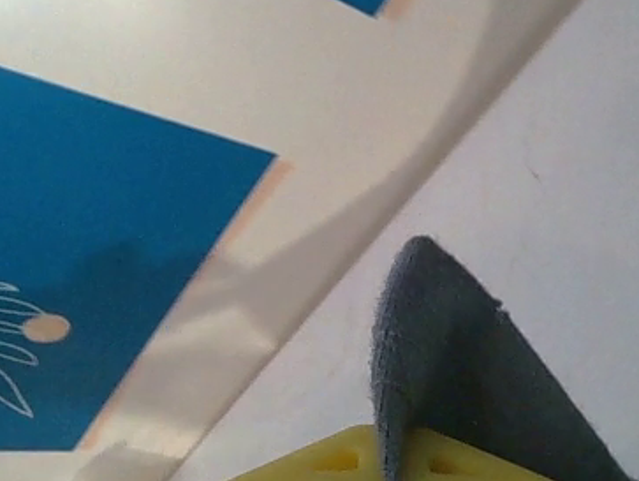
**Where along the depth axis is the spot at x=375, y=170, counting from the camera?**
549 mm

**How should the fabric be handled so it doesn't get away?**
Keep a firm, steady pinch on it and move slowly so the fold doesn't slip out.

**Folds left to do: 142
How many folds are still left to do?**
There are 142 folds left to do.

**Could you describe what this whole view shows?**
A yellow gripper at the bottom edge is pinching a piece of dark grey fabric that comes to a rounded point. Behind it is a plain whitish surface, and on the left is a cream-coloured area with blue shapes, one of which has a thin white leafy line drawing. Soft shadows fall across the cream area.

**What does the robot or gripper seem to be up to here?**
It seems to be gripping a piece of fabric, perhaps to fold or move it.

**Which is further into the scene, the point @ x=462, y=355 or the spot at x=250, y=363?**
The spot at x=250, y=363

